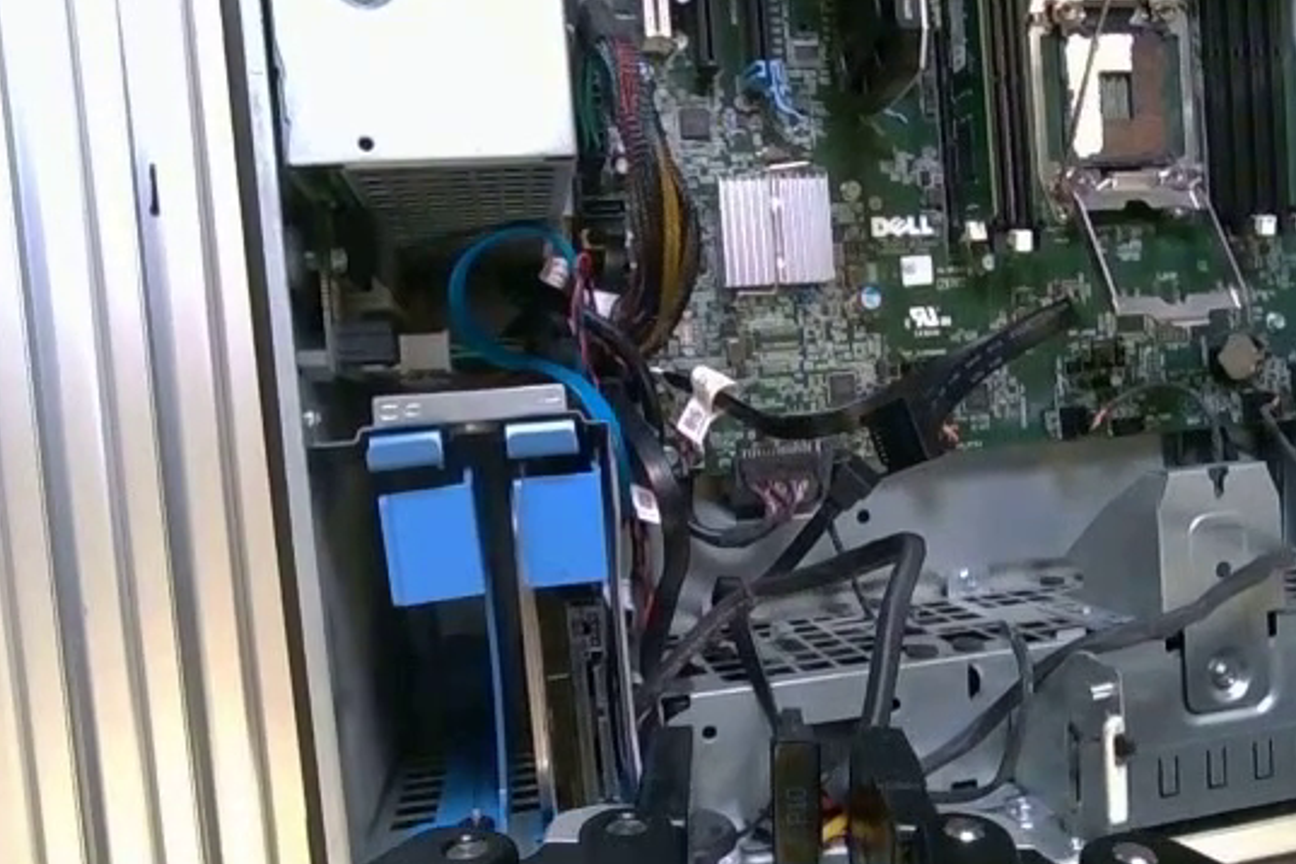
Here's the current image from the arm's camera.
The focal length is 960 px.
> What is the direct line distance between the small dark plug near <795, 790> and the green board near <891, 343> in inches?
The segment joining the small dark plug near <795, 790> and the green board near <891, 343> has a length of 10.0 in.
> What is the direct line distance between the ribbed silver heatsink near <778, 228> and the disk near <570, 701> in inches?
The segment joining the ribbed silver heatsink near <778, 228> and the disk near <570, 701> has a length of 8.1 in.
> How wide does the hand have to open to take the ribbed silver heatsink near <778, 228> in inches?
The ribbed silver heatsink near <778, 228> has a width of 1.7 in.
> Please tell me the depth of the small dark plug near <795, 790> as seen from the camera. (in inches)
Measured from the camera, the small dark plug near <795, 790> is 6.2 in away.
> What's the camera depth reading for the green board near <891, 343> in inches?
The distance between the lens and the green board near <891, 343> is 15.0 in.
